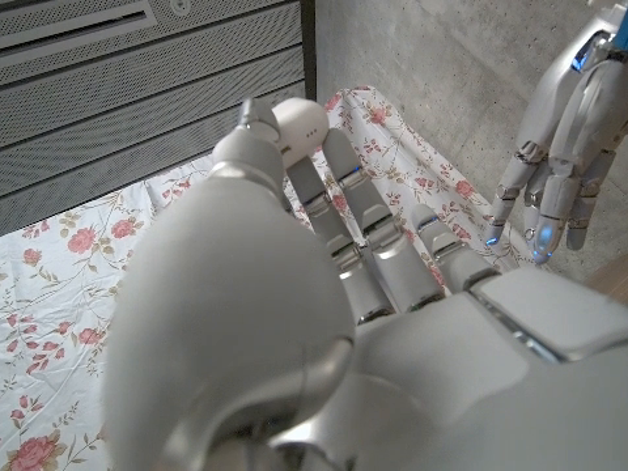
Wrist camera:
Query: Estimate the camera's range to pixel (483, 220). [inches] Format: JSON
Result: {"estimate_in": 32.6}
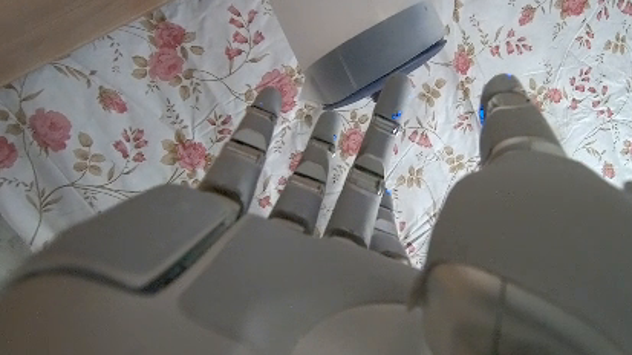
Query: Estimate the camera's range to pixel (360, 28). [inches] Format: JSON
Result: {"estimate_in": 11.9}
